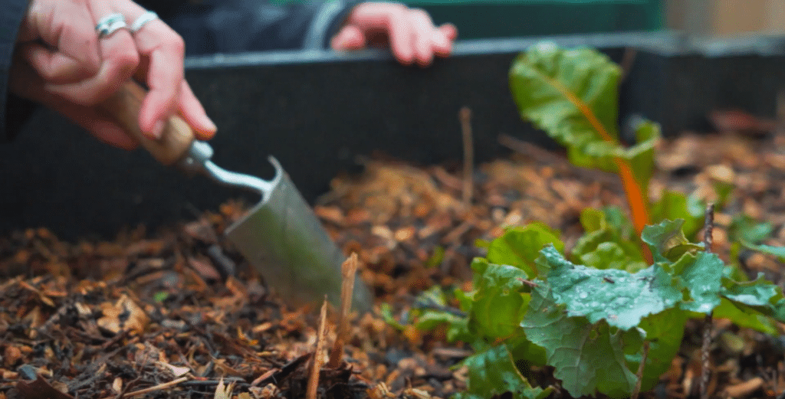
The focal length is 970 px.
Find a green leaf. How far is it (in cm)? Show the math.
Location: (580, 106)
Edges: (523, 53), (651, 175)
Span in the image = √((651 − 523)² + (175 − 53)²) = 177 px
Physical span ≈ 14.3 cm
Depth = focal length × physical span / span in the image = 970 × 14.3 / 177 = 78.4 cm
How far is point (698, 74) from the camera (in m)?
1.038
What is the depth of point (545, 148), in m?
1.018
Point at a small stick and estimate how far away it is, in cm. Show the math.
Location: (345, 309)
Edges: (334, 367), (353, 253)
Span in the image = √((353 − 334)² + (367 − 253)²) = 116 px
Physical span ≈ 6.9 cm
Depth = focal length × physical span / span in the image = 970 × 6.9 / 116 = 57.7 cm
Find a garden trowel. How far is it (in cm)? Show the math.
Location: (266, 223)
Edges: (120, 91), (367, 309)
Span in the image = √((367 − 120)² + (309 − 91)²) = 329 px
Physical span ≈ 23.4 cm
Depth = focal length × physical span / span in the image = 970 × 23.4 / 329 = 69.0 cm
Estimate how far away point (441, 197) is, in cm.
89.9
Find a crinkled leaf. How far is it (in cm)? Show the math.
Location: (610, 292)
Edges: (549, 280), (678, 302)
Span in the image = √((678 − 549)² + (302 − 280)²) = 131 px
Physical span ≈ 7.1 cm
Depth = focal length × physical span / span in the image = 970 × 7.1 / 131 = 52.6 cm
